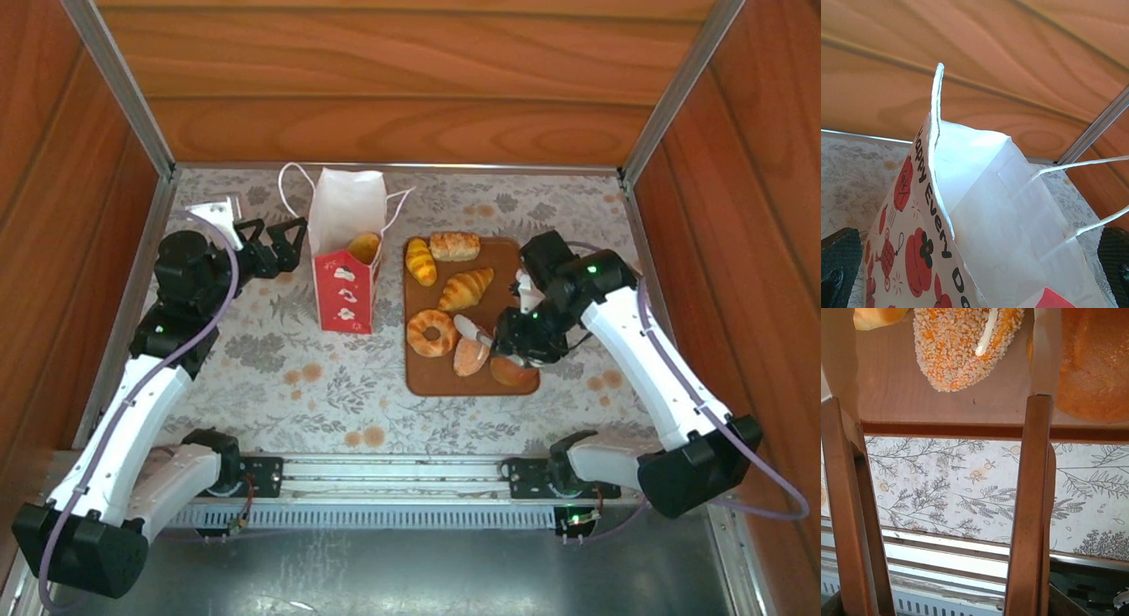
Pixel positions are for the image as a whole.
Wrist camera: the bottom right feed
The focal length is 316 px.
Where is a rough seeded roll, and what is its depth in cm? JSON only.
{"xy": [962, 335], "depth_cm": 17.7}
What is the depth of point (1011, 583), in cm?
7.5
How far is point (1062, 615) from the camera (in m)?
0.07
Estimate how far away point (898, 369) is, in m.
0.25
